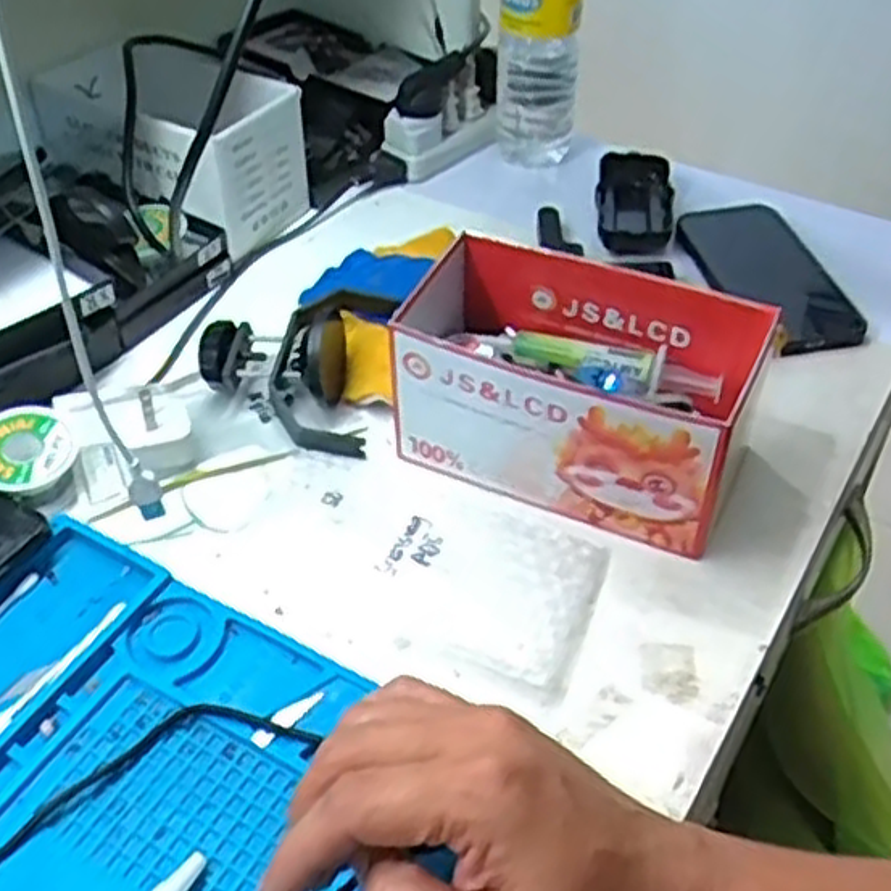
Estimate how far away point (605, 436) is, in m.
0.47
